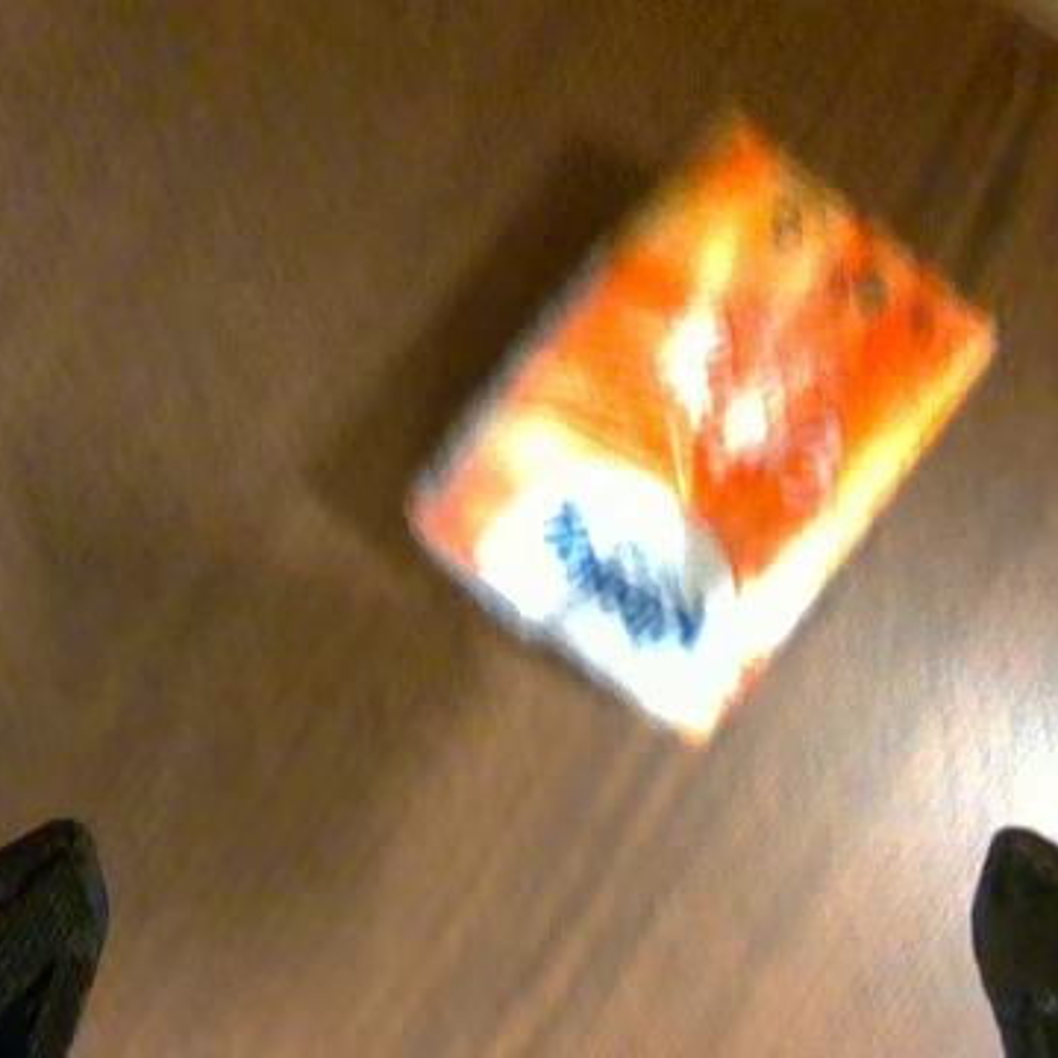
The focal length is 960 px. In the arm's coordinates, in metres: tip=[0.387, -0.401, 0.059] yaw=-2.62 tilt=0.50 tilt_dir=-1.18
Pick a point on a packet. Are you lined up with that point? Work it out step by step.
Packet: at (598, 451)
Spot straight below the gripper: (507, 755)
Gap right in the picture: about 0.012 m
Gap up in the picture: about 0.049 m
Picture right, in the arm's axes = (cos(yaw), sin(yaw)) = (cos(-2.62), sin(-2.62)) = (-0.867, -0.498)
Picture up, in the arm's axes = (-sin(yaw), cos(yaw)) = (0.498, -0.867)
Move = gap right * picture right + gap up * picture up = 0.012 * (-0.867, -0.498) + 0.049 * (0.498, -0.867) = (0.014, -0.048) m
Target = tip + move = (0.387, -0.401) + (0.014, -0.048) = (0.401, -0.449) m
Distance to move = sqrt(0.014^2 + (-0.048)^2) = 0.050 m
Lined up (within 0.02 m)? 0.050 >= 0.02, so no
